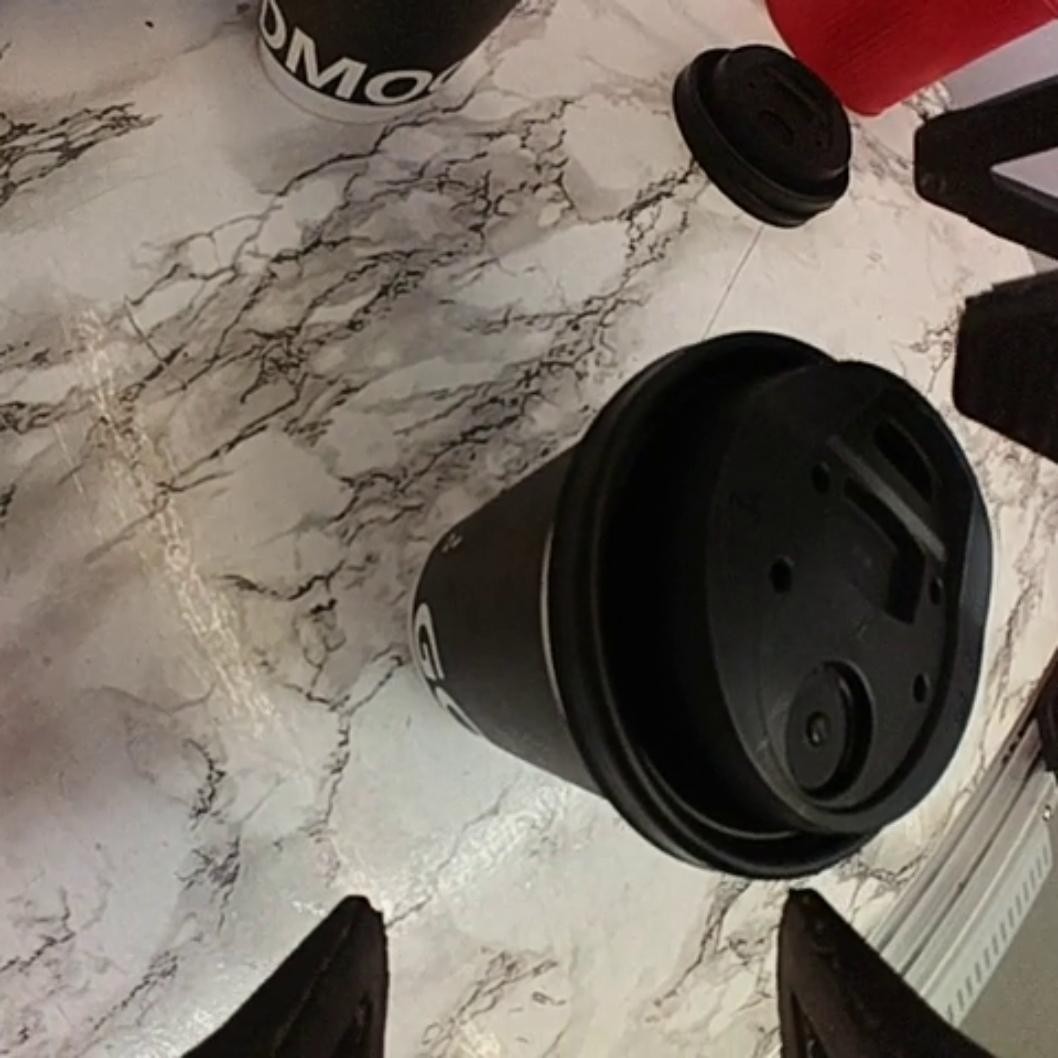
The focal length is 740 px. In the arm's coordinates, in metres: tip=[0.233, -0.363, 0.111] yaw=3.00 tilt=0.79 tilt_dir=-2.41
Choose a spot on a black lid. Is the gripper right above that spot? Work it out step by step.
Black lid: at (763, 122)
Going straight down, the gripper lands at: (365, 804)
Error right in the picture ≈ 0.143 m
Error up in the picture ≈ 0.248 m
Picture right, in the arm's axes = (cos(yaw), sin(yaw)) = (cos(3.00), sin(3.00)) = (-0.990, 0.141)
Picture up, in the arm's axes = (-sin(yaw), cos(yaw)) = (-0.141, -0.990)
Move = error right × picture right + error up × picture up = 0.143 × (-0.990, 0.141) + 0.248 × (-0.141, -0.990) = (-0.177, -0.225) m
Target = tip + move = (0.233, -0.363) + (-0.177, -0.225) = (0.056, -0.588) m
Distance to move = √((-0.177)² + (-0.225)²) = 0.286 m
Lined up (within 0.02 m)? 0.286 ≥ 0.02, so no
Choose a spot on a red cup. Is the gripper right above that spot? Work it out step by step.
Red cup: at (876, 49)
Going straight down, the gripper lands at: (365, 804)
Error right in the picture ≈ 0.232 m
Error up in the picture ≈ 0.340 m
Picture right, in the arm's axes = (cos(yaw), sin(yaw)) = (cos(3.00), sin(3.00)) = (-0.990, 0.141)
Picture up, in the arm's axes = (-sin(yaw), cos(yaw)) = (-0.141, -0.990)
Move = error right × picture right + error up × picture up = 0.232 × (-0.990, 0.141) + 0.340 × (-0.141, -0.990) = (-0.278, -0.304) m
Target = tip + move = (0.233, -0.363) + (-0.278, -0.304) = (-0.045, -0.667) m
Distance to move = √((-0.278)² + (-0.304)²) = 0.412 m
Lined up (within 0.02 m)? 0.412 ≥ 0.02, so no
